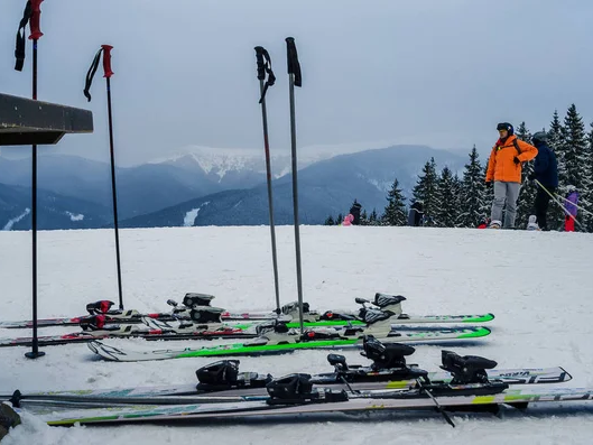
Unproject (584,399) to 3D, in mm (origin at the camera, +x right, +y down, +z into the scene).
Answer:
(2044, 1257, 3744)

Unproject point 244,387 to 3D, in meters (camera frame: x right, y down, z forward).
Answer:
(-0.39, 1.26, 4.05)

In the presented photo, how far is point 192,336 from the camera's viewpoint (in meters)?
5.89

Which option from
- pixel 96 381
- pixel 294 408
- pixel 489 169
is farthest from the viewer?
pixel 489 169

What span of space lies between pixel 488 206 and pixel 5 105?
143ft

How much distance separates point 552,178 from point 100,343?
40.9 ft

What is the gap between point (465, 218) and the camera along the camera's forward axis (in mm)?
47357

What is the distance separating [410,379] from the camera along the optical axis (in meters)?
4.07

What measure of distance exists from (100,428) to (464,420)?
246cm

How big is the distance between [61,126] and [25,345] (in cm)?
310

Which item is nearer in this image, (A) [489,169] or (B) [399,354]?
(B) [399,354]

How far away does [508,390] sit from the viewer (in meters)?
3.85

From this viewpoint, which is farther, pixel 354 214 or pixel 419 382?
pixel 354 214

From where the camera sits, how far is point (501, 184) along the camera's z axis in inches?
509

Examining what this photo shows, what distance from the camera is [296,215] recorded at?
5297mm

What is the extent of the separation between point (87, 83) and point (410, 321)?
15.1 ft

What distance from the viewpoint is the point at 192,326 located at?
597 cm

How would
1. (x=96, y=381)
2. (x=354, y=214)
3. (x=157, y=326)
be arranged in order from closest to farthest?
(x=96, y=381) → (x=157, y=326) → (x=354, y=214)

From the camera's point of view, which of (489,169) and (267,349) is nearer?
(267,349)

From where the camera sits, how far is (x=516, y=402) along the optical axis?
3.89 m

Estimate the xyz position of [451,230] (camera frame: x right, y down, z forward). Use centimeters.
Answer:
(409, 21, 1400)

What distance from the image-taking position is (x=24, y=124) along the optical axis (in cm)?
304

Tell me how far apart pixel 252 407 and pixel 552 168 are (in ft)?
42.1
